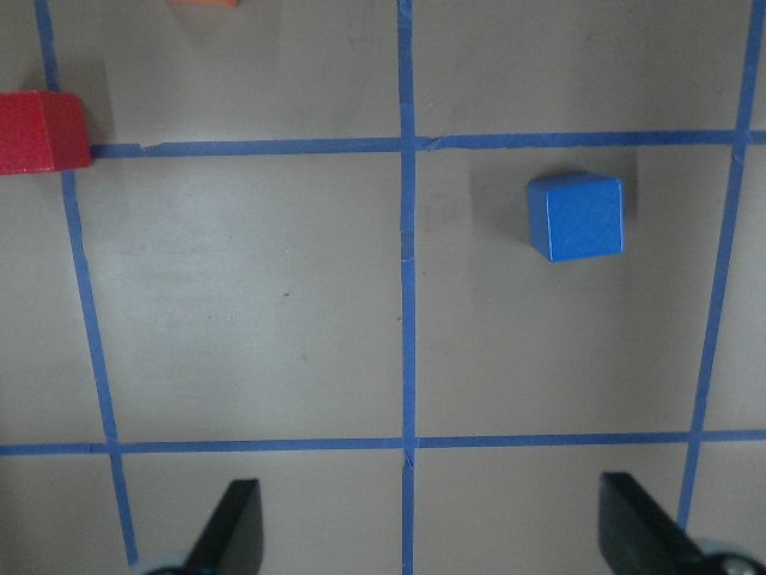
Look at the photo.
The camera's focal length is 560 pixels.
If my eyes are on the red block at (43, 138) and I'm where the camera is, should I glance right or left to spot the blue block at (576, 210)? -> right
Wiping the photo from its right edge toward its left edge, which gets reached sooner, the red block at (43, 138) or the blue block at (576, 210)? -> the blue block
